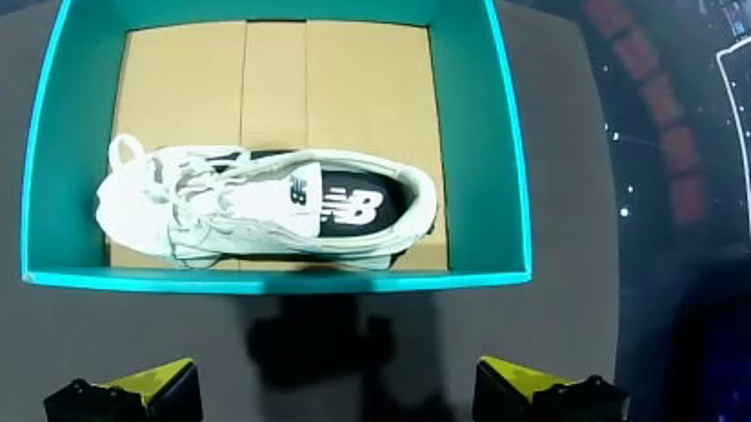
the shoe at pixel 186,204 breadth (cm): 7
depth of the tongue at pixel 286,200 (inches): 11
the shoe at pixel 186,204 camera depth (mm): 267
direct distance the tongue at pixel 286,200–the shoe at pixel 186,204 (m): 0.07
